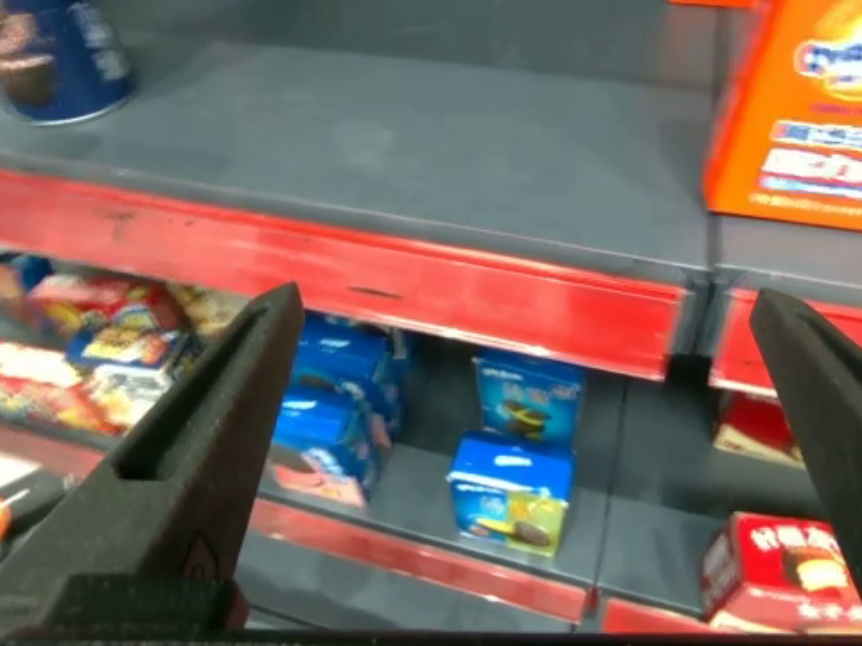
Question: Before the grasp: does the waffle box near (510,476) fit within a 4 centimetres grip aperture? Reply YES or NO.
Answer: NO

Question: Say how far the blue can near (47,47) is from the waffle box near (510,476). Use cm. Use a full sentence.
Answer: From the blue can near (47,47) to the waffle box near (510,476) it is 39.6 centimetres.

